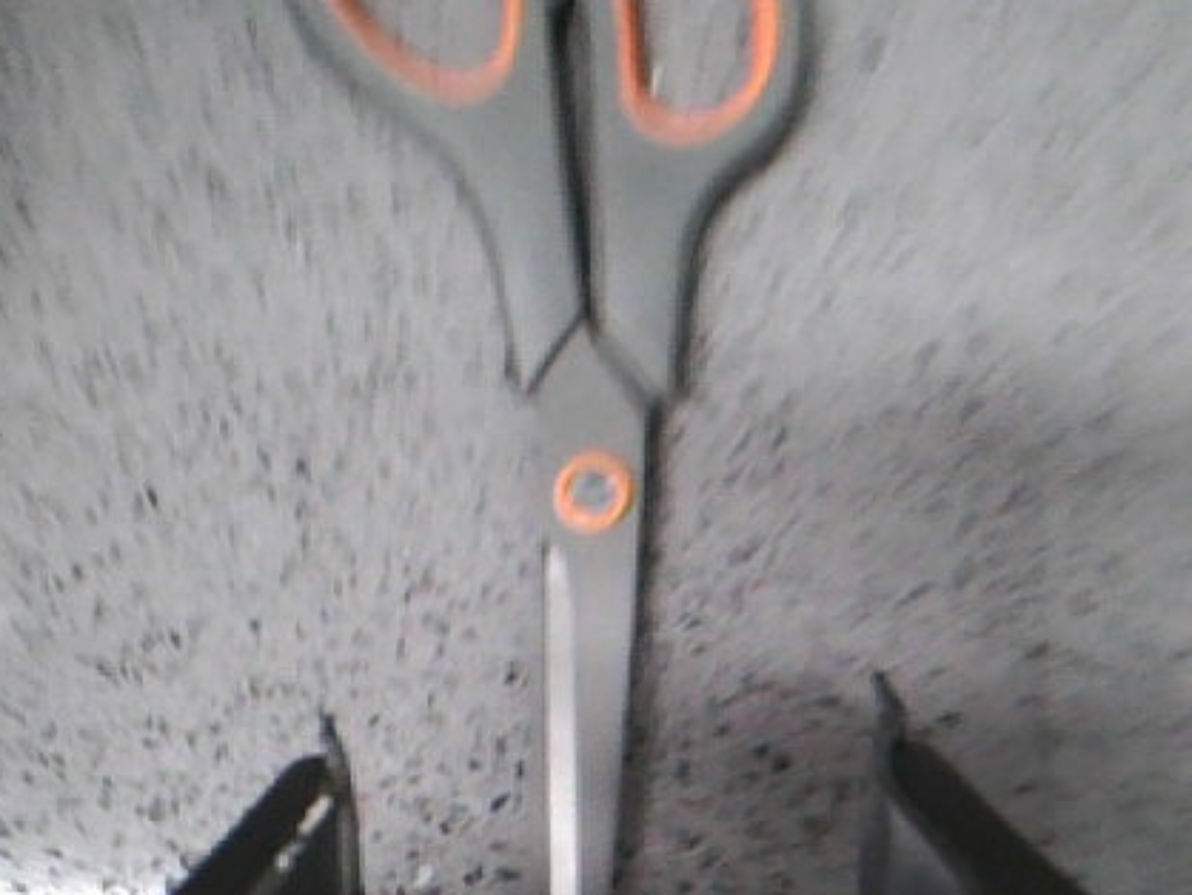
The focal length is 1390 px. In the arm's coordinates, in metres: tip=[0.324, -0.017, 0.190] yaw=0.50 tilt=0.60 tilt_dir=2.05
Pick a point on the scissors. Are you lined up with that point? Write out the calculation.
Scissors: pixel (594, 238)
Going straight down, the gripper lands at: (612, 838)
Offset right in the image ≈ 0.000 m
Offset up in the image ≈ 0.084 m
Image right, in the arm's axes = (cos(yaw), sin(yaw)) = (cos(0.50), sin(0.50)) = (0.878, 0.479)
Image up, in the arm's axes = (-sin(yaw), cos(yaw)) = (-0.479, 0.878)
Move = offset right × image right + offset up × image up = 0.000 × (0.878, 0.479) + 0.084 × (-0.479, 0.878) = (-0.040, 0.074) m
Target = tip + move = (0.324, -0.017) + (-0.040, 0.074) = (0.284, 0.057) m
Length of the move = √((-0.040)² + 0.074²) = 0.084 m
Lined up (within 0.02 m)? 0.084 ≥ 0.02, so no
